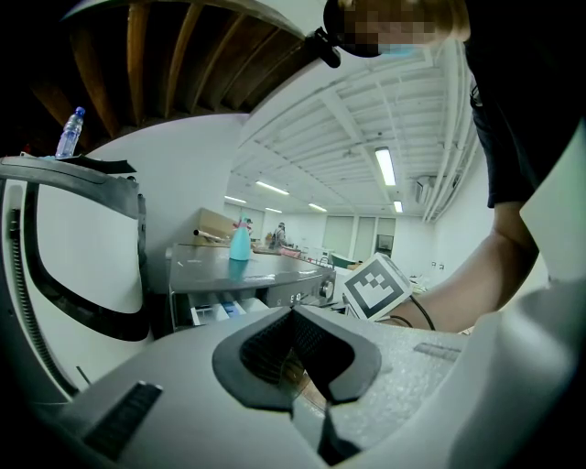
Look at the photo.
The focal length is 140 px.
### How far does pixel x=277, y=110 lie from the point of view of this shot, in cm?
Close to 131.5 cm.

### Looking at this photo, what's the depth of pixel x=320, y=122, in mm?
Close to 1691 mm.

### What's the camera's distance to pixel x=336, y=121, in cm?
It's 160.6 cm away.

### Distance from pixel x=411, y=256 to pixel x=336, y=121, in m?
Roughly 4.943 m.

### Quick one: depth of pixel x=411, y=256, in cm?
Maybe 396.4 cm.

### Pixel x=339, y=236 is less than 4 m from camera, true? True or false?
false

